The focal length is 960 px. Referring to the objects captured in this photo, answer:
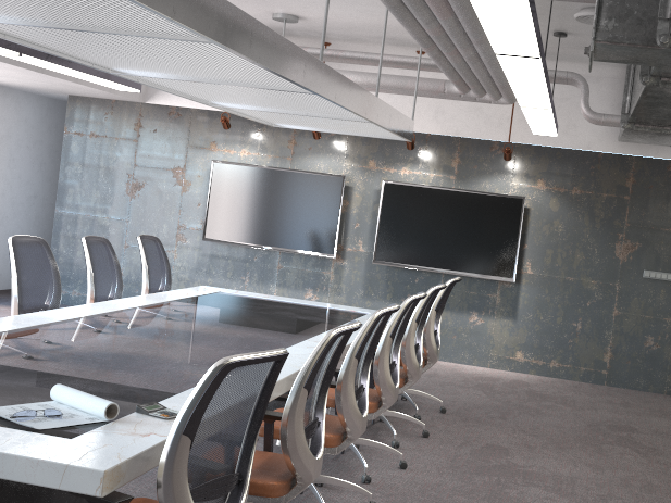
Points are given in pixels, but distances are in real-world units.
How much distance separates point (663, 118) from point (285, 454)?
5114 mm

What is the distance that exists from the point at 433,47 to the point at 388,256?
445cm

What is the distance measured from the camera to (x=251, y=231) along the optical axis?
36.9 feet

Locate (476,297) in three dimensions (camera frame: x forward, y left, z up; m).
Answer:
(10.75, -1.59, -0.51)

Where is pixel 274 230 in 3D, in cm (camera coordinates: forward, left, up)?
(1118, 70, 24)

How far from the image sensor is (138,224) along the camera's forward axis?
462 inches

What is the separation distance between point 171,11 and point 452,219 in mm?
7288

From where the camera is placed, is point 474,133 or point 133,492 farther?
point 474,133

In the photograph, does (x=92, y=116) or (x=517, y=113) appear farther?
(x=92, y=116)

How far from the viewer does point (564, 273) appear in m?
10.5

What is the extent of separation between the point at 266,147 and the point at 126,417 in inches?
304

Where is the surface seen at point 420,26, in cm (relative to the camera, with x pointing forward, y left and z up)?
(603, -54, 142)

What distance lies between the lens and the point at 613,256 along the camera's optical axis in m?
10.4

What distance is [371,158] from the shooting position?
1101 cm

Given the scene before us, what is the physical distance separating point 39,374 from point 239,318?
2628mm

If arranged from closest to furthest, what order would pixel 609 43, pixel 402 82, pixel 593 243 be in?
1. pixel 609 43
2. pixel 402 82
3. pixel 593 243

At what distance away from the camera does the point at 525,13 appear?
3.46 metres

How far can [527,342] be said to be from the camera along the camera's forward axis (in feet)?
34.8

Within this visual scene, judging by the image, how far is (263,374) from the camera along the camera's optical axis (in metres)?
3.47

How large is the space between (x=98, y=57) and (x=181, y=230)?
6.24m

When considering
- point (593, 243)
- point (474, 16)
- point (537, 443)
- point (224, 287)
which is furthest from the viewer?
point (224, 287)

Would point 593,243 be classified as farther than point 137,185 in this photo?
No

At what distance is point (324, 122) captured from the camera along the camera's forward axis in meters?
8.12
